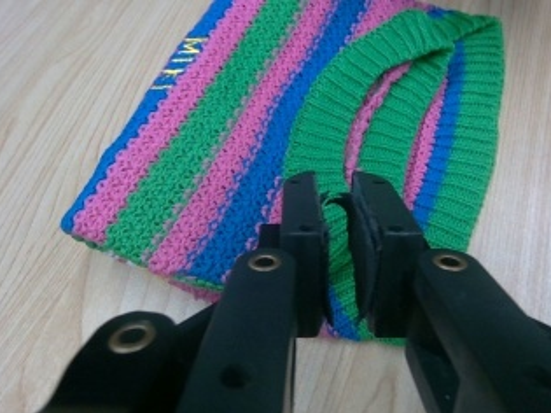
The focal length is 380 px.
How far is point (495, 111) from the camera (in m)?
0.16
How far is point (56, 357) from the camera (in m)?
0.15
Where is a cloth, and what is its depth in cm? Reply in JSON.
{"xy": [327, 86], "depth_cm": 16.3}
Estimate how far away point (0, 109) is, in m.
0.22
